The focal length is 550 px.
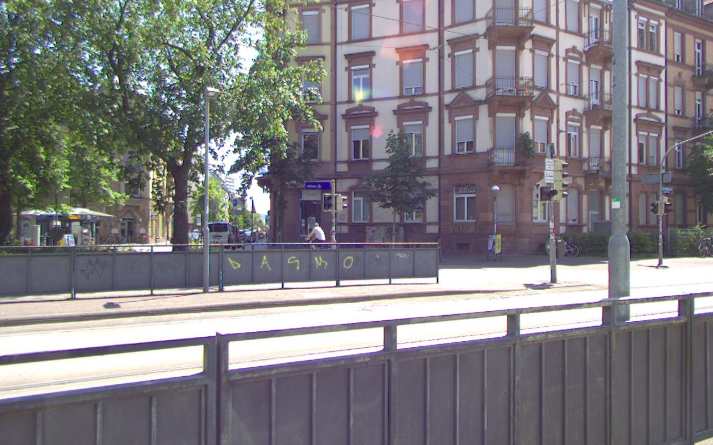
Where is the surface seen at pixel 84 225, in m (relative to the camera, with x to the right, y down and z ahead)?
(-22.17, 0.26, 44.11)

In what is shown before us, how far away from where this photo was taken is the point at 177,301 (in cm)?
948

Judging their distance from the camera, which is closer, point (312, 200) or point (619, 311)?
point (619, 311)

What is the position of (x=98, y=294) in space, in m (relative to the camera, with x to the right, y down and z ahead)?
(-4.86, 1.30, 10.21)

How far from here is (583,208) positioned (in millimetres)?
33327

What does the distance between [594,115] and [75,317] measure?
31.4 m

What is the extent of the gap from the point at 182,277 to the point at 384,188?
2267 cm

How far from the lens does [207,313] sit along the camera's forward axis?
360 inches

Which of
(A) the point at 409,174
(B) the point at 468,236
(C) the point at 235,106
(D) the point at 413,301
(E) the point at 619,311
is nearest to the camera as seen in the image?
(E) the point at 619,311

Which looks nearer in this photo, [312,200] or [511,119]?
[511,119]

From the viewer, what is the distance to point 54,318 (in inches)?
330

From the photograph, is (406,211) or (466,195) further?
(406,211)

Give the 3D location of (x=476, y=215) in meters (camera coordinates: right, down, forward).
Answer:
(6.65, -0.38, 30.52)

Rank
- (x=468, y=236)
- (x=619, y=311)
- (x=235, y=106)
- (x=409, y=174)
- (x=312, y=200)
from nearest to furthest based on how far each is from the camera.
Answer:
(x=619, y=311) → (x=235, y=106) → (x=409, y=174) → (x=468, y=236) → (x=312, y=200)

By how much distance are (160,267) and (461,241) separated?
22.3 metres

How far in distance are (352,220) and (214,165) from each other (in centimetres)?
1542

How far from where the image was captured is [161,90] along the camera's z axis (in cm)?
1924

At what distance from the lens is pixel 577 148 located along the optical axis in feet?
108

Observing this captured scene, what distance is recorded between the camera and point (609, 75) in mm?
3223

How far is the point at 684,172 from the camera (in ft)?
128

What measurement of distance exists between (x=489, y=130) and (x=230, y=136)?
54.5ft

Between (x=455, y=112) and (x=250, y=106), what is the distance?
17614mm

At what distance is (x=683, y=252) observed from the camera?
3024 centimetres
